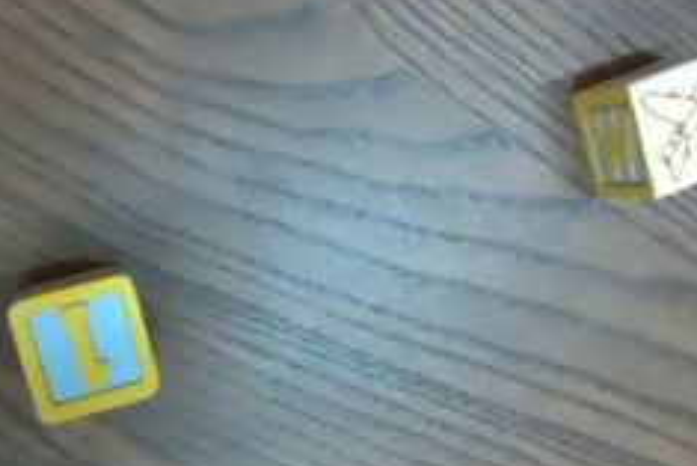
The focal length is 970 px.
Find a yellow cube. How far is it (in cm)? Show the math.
Location: (75, 319)
Edges: (65, 281), (102, 410)
Apparent size = √((102 - 65)² + (410 - 281)²) = 134 px
Actual size ≈ 3.1 cm
Distance = focal length · actual size / apparent size = 970 · 3.1 / 134 = 22.4 cm
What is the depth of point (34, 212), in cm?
24.8
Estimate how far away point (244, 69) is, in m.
0.25
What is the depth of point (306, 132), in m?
0.26
